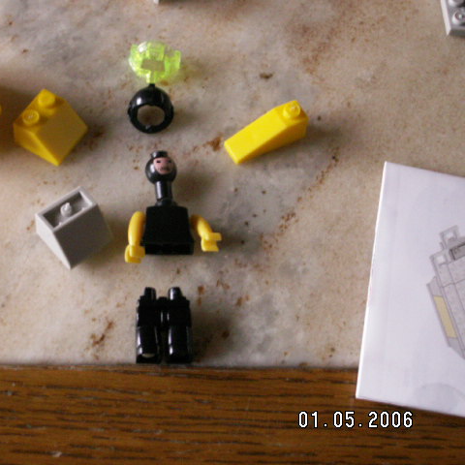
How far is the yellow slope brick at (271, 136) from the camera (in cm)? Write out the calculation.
Endpoints: (227, 153), (306, 113)
Physical size: about 2.7 cm
Size in the image = sqrt((306 - 227)^2 + (153 - 113)^2) = 89 px
Focal length: about 1110 px
Depth = focal length * physical size / size in the image = 1110 * 2.7 / 89 = 33.7 cm
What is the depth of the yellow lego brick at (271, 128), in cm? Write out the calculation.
Endpoints: (227, 153), (306, 113)
Physical size: about 2.7 cm
Size in the image = sqrt((306 - 227)^2 + (153 - 113)^2) = 89 px
Depth = focal length * physical size / size in the image = 1110 * 2.7 / 89 = 33.7 cm
